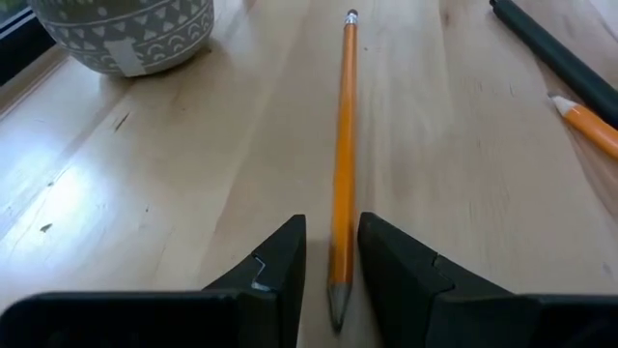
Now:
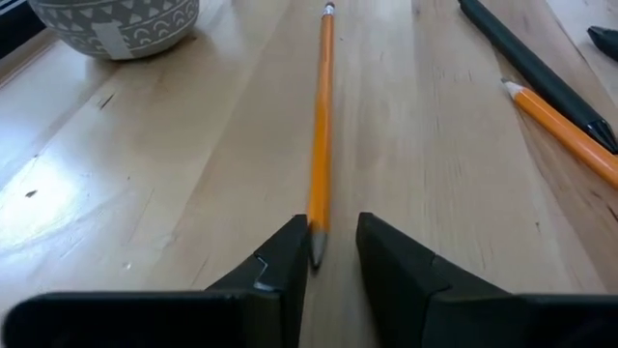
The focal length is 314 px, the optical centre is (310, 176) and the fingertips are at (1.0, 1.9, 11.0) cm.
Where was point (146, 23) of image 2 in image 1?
[160, 39]
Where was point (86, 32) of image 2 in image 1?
[98, 50]
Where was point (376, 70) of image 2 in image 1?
[405, 82]
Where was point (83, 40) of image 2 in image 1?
[96, 58]
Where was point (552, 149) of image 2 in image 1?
[609, 169]
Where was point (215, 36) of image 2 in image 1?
[231, 47]
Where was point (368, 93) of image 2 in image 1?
[398, 108]
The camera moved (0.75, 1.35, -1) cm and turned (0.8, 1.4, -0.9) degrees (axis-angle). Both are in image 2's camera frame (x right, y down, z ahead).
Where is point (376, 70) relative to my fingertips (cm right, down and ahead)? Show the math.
Same point in image 1: (405, 82)
Lens distortion: small
Corrected for the turn = (405, 82) rotated by (-0.8, -1.4, 0.9) degrees = (398, 89)
Disparity in x = 398 − 376 = 22 px
Pixels from centre = 398 − 310 = 88 px
Depth = (focal length × move right − pixels from centre × move ahead) ÷ disparity = (314 × 0.75 − 88 × (-1)) ÷ 22 = (235.5 − (-88)) ÷ 22 = 323.5 ÷ 22 = 14.7 cm
Right of the camera = (x − centre x) × depth ÷ focal length = (376 − 310) × 14.7 ÷ 314 = 3.1 cm
Down from the camera = (y − centre y) × depth ÷ focal length = (70 − 176) × 14.7 ÷ 314 = -5.0 cm
Offset = (right, down, depth) − fingertips = (3.1, -5.0, 14.7) − (1.0, 1.9, 11.0) = (2.1, -6.9, 3.7) cm
Would closing now pinch that exact spot? no
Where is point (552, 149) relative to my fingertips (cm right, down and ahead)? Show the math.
Same point in image 1: (609, 169)
Lens distortion: small
Corrected for the turn = (609, 169) rotated by (-0.8, -1.4, 0.9) degrees = (595, 178)
Disparity in x = 595 − 552 = 43 px
Pixels from centre = 595 − 310 = 285 px
Depth = (focal length × move right − pixels from centre × move ahead) ÷ disparity = (314 × 0.75 − 285 × (-1)) ÷ 43 = (235.5 − (-285)) ÷ 43 = 520.5 ÷ 43 = 12.1 cm
Right of the camera ≈ 9.5 cm
Down from the camera ≈ -1.1 cm
Offset = (right, down, depth) − fingertips = (9.5, -1.1, 12.1) − (1.0, 1.9, 11.0) = (8.5, -3.0, 1.1) cm
Would closing now pinch that exact spot? no
